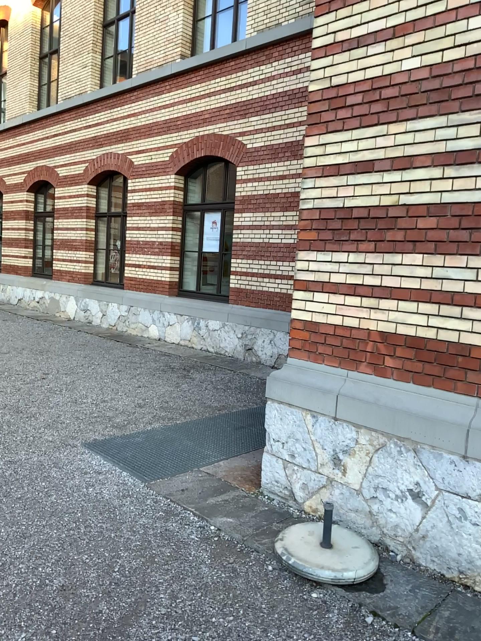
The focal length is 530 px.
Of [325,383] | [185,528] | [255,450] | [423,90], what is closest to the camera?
[423,90]

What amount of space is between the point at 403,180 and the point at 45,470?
3.29 m

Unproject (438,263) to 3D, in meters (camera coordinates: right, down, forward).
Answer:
(1.14, -0.29, 3.03)

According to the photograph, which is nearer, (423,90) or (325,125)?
(423,90)

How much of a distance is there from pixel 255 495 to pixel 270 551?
64cm

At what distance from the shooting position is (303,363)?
3732mm

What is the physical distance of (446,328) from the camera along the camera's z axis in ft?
9.87

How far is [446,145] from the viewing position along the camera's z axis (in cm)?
300

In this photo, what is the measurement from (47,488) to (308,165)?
2936 mm

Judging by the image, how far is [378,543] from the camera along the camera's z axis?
10.5ft

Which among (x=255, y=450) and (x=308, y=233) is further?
(x=255, y=450)

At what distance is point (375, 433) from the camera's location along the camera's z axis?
10.6 ft

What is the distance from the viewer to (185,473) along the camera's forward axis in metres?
4.17

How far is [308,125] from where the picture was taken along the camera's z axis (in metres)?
3.72

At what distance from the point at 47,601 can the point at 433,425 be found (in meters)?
2.21

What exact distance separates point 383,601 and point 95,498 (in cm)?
198

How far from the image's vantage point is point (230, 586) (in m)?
2.79

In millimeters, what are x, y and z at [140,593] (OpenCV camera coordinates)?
(-499, 1409, 2672)

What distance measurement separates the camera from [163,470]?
165 inches

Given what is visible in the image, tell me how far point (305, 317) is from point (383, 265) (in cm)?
69

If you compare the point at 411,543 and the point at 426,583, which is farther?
the point at 411,543

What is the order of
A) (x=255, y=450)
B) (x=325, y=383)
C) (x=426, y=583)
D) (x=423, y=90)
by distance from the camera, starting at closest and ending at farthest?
(x=426, y=583), (x=423, y=90), (x=325, y=383), (x=255, y=450)

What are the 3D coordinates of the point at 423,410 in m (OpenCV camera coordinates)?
(1.06, 0.56, 3.06)
